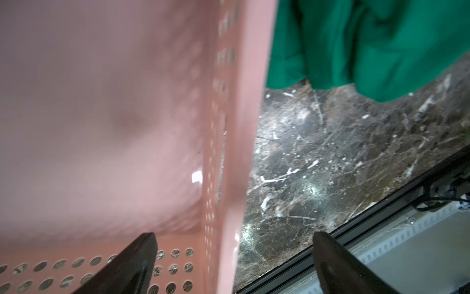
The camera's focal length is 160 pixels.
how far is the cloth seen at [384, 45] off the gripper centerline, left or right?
0.08 metres to the right.
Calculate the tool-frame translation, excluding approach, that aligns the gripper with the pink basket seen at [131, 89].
0.08 metres to the left / 0.07 metres up.
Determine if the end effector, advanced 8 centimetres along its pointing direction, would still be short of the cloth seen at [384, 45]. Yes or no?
No.
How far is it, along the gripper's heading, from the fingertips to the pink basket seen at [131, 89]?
0.07 metres.
